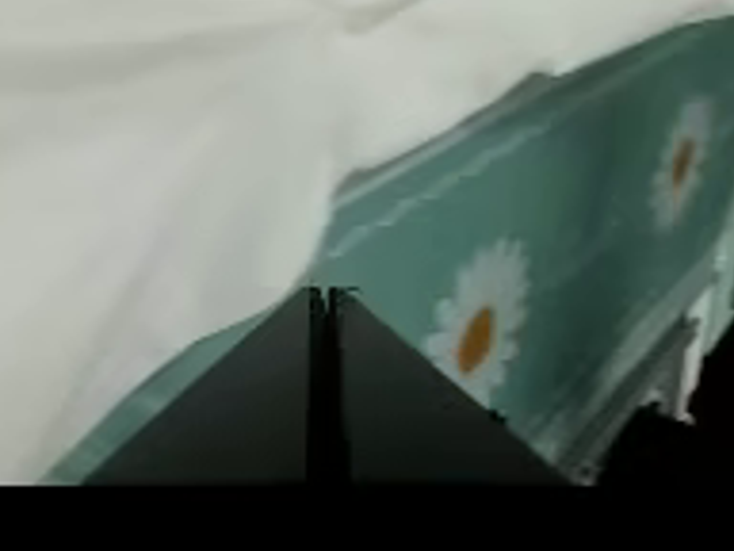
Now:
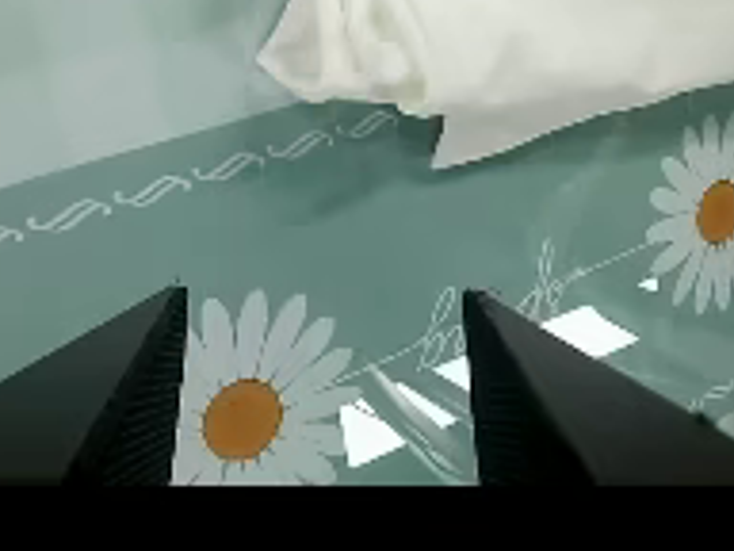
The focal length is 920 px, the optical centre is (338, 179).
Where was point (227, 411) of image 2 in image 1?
out of view
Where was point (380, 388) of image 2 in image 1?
out of view
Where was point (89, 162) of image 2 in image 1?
out of view
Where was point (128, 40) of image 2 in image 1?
out of view
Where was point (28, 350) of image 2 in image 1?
out of view
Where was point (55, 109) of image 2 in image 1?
out of view
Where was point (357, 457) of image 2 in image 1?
out of view
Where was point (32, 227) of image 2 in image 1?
out of view
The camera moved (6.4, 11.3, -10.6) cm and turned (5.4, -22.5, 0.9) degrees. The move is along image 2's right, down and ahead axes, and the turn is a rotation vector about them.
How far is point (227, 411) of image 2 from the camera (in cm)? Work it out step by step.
Same point in image 1: out of view, so can't triangulate
Estimated depth: about 39.3 cm
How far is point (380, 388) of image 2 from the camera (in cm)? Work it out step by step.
Same point in image 1: out of view, so can't triangulate
Estimated depth: about 42.8 cm
